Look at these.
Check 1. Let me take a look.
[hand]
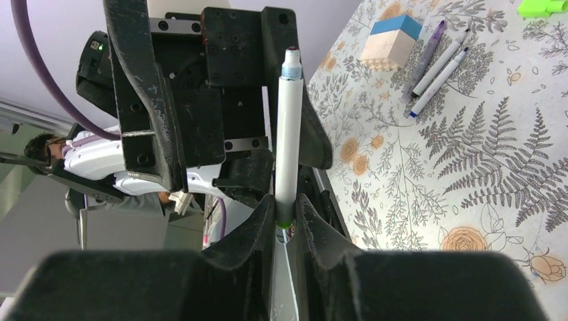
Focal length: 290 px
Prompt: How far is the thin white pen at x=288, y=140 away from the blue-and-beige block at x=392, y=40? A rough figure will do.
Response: ~13 inches

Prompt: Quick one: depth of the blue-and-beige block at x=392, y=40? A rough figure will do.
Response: ~15 inches

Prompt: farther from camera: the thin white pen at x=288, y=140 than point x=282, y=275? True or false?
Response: False

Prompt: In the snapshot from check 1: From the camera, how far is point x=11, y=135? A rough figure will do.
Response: ~25 inches

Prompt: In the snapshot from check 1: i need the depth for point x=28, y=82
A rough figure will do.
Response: ~23 inches

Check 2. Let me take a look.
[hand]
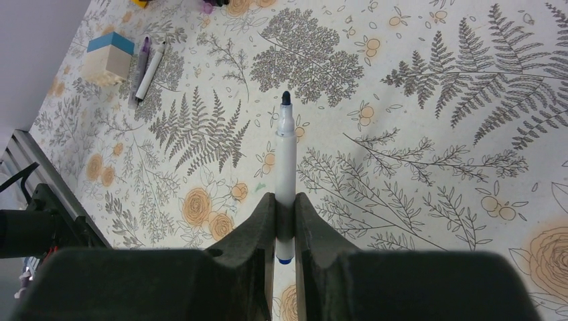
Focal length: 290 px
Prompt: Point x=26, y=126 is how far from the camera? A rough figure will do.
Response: ~23 inches

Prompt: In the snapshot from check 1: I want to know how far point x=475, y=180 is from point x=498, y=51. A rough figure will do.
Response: ~5 inches

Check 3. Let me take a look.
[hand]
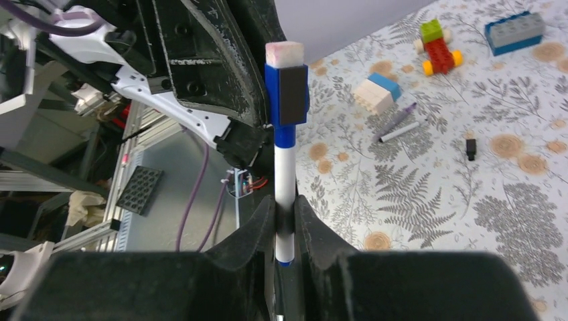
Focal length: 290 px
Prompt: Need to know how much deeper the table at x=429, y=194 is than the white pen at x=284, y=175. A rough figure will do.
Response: ~12 inches

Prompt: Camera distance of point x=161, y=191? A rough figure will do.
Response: ~30 inches

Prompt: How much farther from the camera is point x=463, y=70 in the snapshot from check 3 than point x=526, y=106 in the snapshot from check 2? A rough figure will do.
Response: 13 inches

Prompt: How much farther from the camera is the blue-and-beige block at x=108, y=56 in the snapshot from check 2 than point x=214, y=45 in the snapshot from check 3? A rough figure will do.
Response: 10 inches

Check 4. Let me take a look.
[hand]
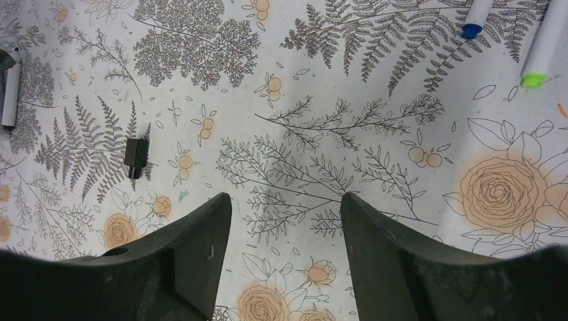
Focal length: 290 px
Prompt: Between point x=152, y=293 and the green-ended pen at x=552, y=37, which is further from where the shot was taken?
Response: The green-ended pen at x=552, y=37

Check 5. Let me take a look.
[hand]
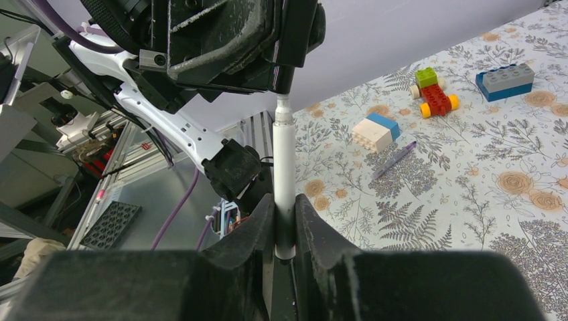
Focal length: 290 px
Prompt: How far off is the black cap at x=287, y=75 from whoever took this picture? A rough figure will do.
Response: ~4 inches

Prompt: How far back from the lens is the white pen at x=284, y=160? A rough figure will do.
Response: ~5 inches

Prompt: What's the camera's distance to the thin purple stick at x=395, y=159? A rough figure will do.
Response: ~20 inches

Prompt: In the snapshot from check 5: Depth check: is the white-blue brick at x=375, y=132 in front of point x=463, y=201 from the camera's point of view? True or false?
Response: False

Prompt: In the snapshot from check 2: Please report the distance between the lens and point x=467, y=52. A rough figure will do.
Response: ~8 inches

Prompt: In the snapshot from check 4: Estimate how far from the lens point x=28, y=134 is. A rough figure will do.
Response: ~12 inches

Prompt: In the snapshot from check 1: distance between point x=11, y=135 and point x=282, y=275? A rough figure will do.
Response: ~27 inches

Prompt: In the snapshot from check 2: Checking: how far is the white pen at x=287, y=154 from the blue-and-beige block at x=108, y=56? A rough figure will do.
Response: ~15 inches

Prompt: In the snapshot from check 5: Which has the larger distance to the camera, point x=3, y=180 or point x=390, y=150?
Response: Point x=3, y=180

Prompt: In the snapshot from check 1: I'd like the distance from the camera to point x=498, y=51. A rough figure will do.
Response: ~11 inches

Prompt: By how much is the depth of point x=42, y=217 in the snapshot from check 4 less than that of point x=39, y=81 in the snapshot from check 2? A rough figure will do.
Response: 11 inches

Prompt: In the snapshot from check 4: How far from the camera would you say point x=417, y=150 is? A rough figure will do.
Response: ~7 inches

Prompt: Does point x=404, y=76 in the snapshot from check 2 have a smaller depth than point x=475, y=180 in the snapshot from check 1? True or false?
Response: True

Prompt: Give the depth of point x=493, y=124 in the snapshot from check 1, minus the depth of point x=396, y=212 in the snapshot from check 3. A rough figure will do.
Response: -8 inches

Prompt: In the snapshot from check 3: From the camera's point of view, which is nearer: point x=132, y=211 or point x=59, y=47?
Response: Point x=59, y=47

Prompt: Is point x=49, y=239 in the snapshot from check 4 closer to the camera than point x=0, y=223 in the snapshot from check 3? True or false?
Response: True

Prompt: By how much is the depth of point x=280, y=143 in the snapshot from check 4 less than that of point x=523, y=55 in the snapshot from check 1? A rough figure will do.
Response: 2 inches

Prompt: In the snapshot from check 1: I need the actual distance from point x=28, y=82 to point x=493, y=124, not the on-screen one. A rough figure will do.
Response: ~32 inches

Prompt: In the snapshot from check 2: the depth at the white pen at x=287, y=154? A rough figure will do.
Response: ~5 inches

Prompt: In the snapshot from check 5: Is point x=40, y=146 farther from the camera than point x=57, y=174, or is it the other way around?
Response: Point x=57, y=174

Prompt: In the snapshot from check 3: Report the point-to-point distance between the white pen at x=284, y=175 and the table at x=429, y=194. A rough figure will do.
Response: ~15 inches

